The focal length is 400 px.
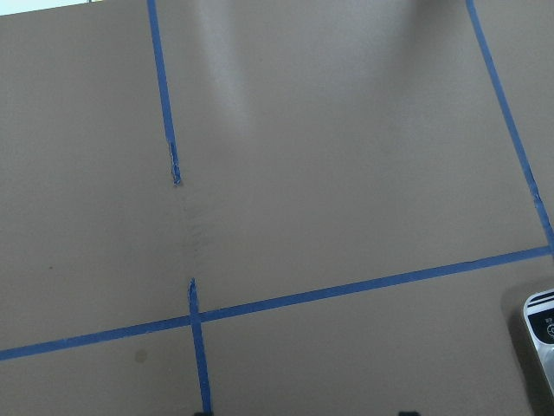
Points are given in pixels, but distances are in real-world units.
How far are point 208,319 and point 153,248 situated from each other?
9.7 cm

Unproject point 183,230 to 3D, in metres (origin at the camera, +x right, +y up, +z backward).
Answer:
(-0.103, -0.023, -0.444)

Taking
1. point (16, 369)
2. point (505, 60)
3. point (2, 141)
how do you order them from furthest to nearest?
point (505, 60) > point (2, 141) > point (16, 369)

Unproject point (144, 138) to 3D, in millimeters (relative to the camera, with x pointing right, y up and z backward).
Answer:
(-154, 84, -466)

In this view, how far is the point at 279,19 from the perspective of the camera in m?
0.506

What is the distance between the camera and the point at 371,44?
0.501 meters

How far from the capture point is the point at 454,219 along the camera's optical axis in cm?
45.3

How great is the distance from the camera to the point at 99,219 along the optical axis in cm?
44.4

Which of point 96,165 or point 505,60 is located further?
point 505,60

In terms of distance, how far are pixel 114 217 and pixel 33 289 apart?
0.365 ft

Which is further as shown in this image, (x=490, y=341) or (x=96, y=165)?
(x=96, y=165)

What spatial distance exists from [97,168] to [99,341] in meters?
0.189

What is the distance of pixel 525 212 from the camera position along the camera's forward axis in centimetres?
45.6

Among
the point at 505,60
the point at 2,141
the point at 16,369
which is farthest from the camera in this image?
the point at 505,60

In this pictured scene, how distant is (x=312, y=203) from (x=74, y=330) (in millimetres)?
286

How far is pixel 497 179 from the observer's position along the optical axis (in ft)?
1.524

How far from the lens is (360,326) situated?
1.395ft

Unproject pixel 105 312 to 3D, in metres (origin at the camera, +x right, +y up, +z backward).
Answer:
(-0.181, -0.107, -0.422)

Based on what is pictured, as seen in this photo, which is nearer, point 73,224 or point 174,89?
point 73,224

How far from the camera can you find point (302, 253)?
1.446ft

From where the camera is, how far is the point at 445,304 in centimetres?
43.2

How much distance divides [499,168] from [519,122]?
0.067 metres

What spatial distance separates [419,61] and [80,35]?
42.0cm
